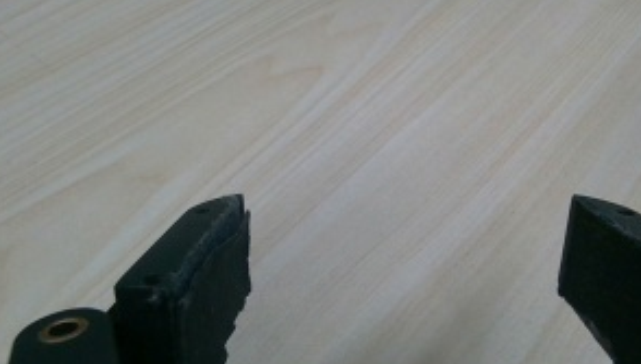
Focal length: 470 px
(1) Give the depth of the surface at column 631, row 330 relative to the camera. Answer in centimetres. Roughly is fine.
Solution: 8
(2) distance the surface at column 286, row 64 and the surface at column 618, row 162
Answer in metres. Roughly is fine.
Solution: 0.14
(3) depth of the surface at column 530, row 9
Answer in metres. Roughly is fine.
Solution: 0.23
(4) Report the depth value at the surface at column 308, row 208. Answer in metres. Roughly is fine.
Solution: 0.17
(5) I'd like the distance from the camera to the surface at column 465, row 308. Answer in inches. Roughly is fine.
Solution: 6
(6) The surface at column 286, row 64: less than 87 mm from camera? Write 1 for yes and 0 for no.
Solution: 0
